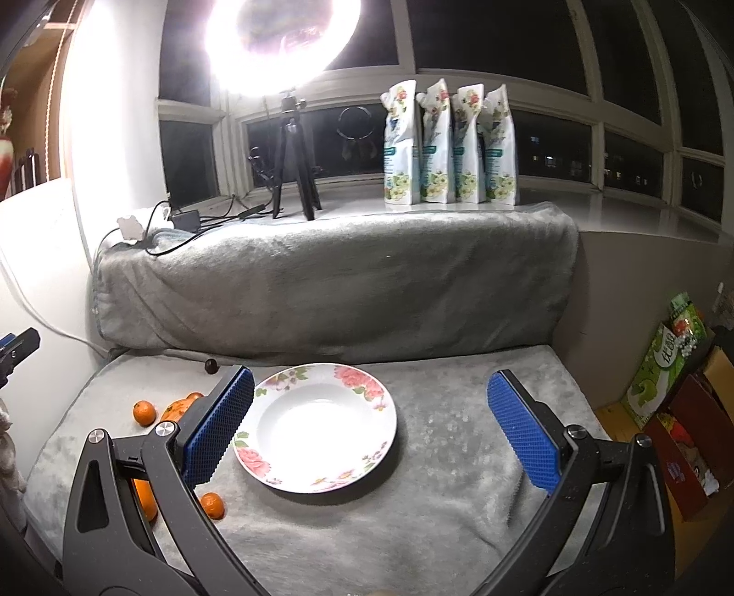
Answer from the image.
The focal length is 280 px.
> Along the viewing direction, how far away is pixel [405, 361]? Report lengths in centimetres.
39.3 centimetres.
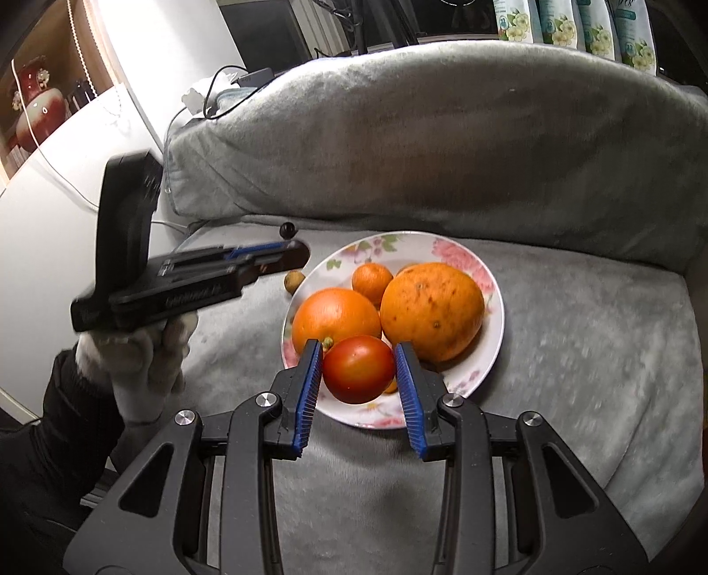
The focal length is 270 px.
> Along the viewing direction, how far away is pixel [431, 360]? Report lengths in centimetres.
17.1 centimetres.
